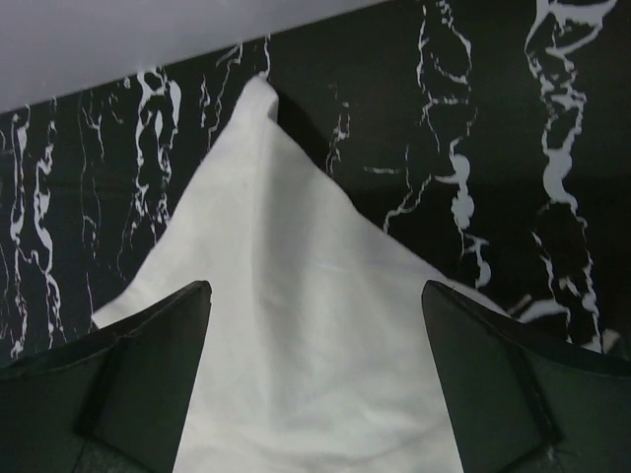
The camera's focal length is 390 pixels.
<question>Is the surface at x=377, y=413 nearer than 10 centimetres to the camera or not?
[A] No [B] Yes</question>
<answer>A</answer>
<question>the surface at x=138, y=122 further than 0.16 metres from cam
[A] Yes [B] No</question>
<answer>A</answer>
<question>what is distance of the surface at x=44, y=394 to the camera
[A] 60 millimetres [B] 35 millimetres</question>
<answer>A</answer>
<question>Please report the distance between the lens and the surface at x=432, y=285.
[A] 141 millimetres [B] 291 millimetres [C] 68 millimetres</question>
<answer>A</answer>
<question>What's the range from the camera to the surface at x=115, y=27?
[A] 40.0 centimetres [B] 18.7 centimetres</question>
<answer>B</answer>
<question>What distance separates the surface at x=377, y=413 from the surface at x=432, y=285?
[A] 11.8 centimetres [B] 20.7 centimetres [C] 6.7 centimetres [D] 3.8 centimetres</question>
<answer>C</answer>
